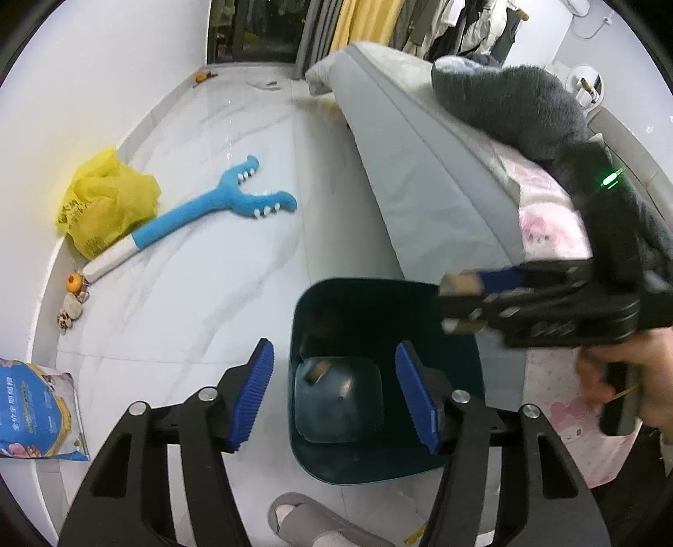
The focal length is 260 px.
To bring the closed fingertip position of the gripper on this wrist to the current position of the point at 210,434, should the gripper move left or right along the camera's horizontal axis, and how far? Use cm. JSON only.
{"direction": "left", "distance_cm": 3.4}

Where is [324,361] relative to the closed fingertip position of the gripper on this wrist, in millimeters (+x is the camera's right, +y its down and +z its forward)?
(-19, 128, 368)

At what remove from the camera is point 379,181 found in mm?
517

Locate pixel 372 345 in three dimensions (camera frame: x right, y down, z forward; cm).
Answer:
(7.3, 12.8, 48.6)

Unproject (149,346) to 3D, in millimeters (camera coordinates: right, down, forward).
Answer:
(-394, 144, 437)

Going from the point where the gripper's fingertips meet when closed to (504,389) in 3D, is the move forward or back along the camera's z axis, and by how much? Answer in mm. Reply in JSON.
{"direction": "forward", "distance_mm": 84}

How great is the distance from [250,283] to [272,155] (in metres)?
0.53

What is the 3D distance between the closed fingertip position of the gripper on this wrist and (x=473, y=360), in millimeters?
231

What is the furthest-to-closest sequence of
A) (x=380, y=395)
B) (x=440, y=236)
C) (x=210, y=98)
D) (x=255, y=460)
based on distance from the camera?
(x=210, y=98) > (x=380, y=395) > (x=255, y=460) > (x=440, y=236)

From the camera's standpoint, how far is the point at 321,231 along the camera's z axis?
69.2cm

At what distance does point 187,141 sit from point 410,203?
928 millimetres

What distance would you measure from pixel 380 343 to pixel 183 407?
44.4 cm

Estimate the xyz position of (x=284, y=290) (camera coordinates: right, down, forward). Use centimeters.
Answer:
(-11.2, 2.5, 58.1)

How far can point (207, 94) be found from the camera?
1097mm

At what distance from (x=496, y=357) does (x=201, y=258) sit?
62.0 centimetres

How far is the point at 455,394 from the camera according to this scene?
0.07m

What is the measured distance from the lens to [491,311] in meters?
0.13

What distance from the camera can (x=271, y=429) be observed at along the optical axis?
42.4 centimetres

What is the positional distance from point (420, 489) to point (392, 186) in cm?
63.8

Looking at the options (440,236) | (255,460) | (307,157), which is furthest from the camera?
(307,157)

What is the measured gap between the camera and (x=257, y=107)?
41.34 inches

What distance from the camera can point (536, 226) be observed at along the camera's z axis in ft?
0.68

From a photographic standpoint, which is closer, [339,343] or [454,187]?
[454,187]

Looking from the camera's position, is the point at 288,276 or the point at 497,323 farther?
the point at 288,276

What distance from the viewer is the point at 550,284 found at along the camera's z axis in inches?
5.73

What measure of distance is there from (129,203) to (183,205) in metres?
0.15
